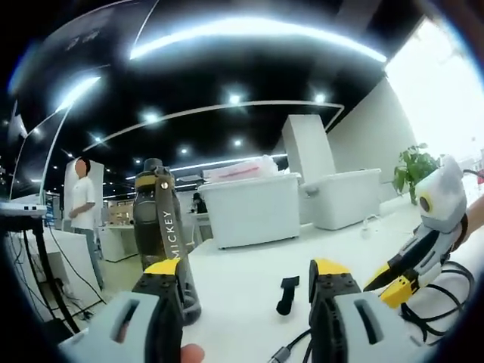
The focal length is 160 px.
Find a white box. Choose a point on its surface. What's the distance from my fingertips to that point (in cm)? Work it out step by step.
Where the fingertips would meet: pixel (244, 245), depth ≈ 12.4 cm
White box: pixel (251, 211), depth ≈ 63.5 cm
Ahead = object depth - fingertip depth = 63.5 - 12.4 = 51.1 cm
Right of the fingertips ≈ 1.8 cm
Down from the fingertips ≈ 5.8 cm
Distance = √(ahead² + right² + down²) = √(51.1² + 1.8² + 5.8²) = 51.5 cm
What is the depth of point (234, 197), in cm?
63.3
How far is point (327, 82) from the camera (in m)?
2.222
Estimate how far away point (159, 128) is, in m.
3.147
